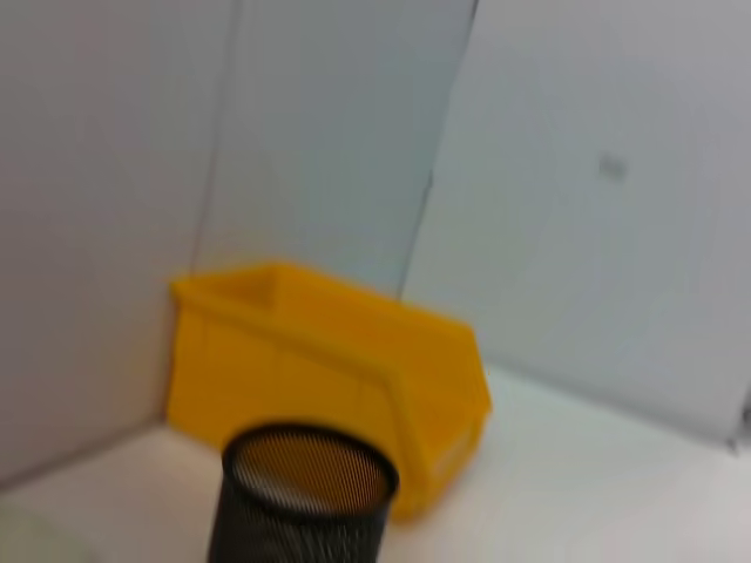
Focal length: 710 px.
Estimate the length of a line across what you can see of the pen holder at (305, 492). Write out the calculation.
Actual size ≈ 7.8 cm
Edges: (220, 493), (396, 493)
Size in pixels = 396 − 220 = 176 px
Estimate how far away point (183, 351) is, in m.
0.52
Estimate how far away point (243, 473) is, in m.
0.35
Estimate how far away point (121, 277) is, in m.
0.46
